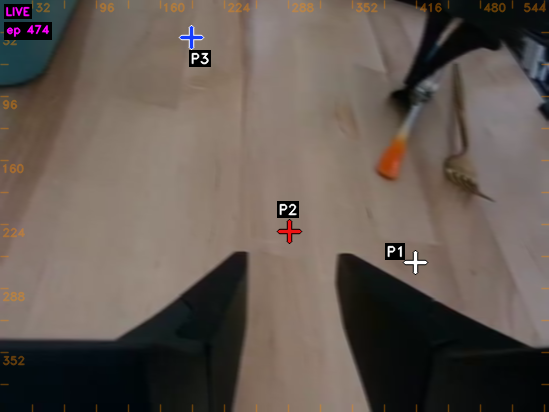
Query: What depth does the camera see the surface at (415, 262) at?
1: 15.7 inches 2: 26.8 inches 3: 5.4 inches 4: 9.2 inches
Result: 4
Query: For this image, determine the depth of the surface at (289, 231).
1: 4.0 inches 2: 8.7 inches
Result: 2
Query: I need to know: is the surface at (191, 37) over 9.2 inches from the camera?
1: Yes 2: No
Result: 1
